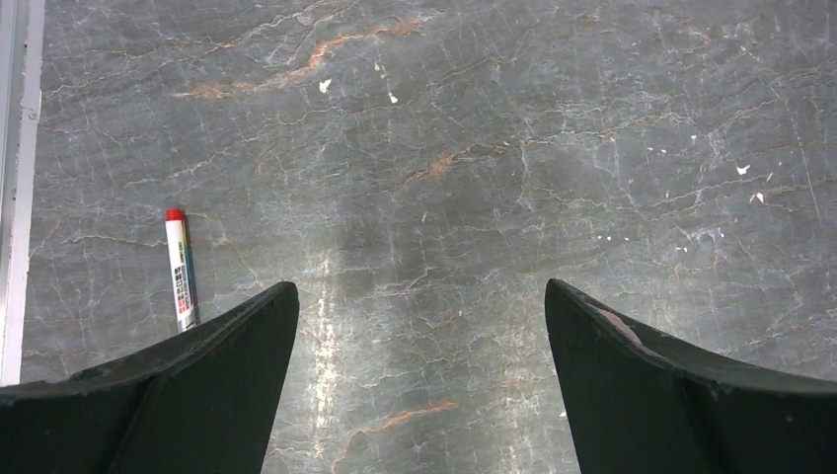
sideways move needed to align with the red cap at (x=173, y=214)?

0.163 metres to the left, approximately.

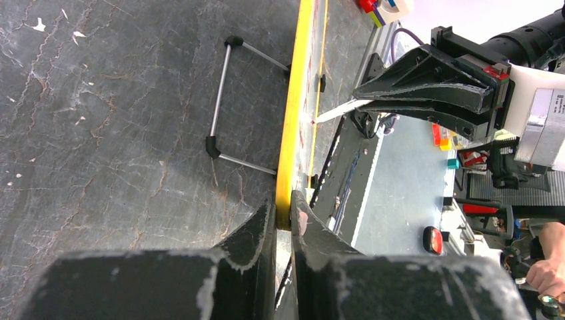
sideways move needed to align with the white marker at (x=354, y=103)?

0.073 metres to the right, approximately.

